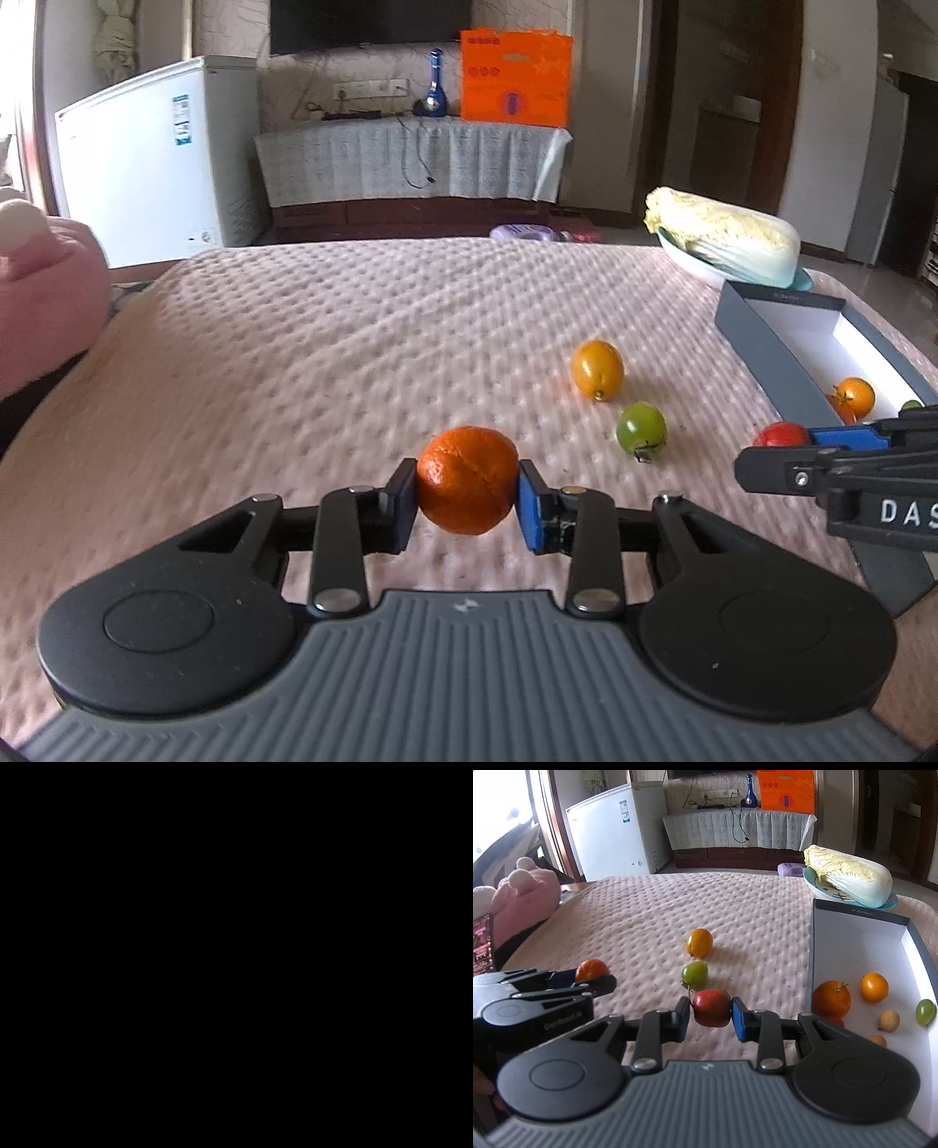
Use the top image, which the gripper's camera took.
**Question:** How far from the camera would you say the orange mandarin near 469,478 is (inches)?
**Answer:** Around 5.3 in.

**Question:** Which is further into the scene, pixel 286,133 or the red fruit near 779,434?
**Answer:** That would be pixel 286,133.

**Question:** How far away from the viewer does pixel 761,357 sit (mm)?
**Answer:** 273 mm or so.

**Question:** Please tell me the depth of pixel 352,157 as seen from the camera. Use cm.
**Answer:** About 152.1 cm.

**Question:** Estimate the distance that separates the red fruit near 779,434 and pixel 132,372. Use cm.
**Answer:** The distance is about 40.5 cm.

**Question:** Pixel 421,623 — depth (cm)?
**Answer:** 5.4 cm or so.

